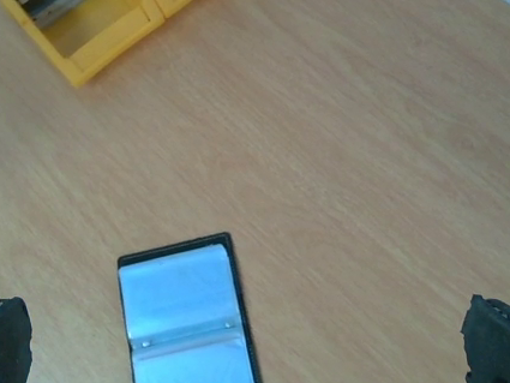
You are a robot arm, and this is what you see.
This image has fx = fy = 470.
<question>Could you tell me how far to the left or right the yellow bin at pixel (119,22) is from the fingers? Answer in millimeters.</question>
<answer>131 millimeters left, approximately.</answer>
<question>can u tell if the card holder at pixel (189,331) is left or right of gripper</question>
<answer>I'd say left.</answer>
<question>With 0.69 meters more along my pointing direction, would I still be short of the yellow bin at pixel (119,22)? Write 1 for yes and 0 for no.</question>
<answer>0</answer>
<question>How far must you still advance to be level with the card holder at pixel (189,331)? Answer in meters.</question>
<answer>0.224 meters ahead.</answer>
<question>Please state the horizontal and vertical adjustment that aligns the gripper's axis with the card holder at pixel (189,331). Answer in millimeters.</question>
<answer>Move the gripper 48 millimeters left and 236 millimeters down.</answer>
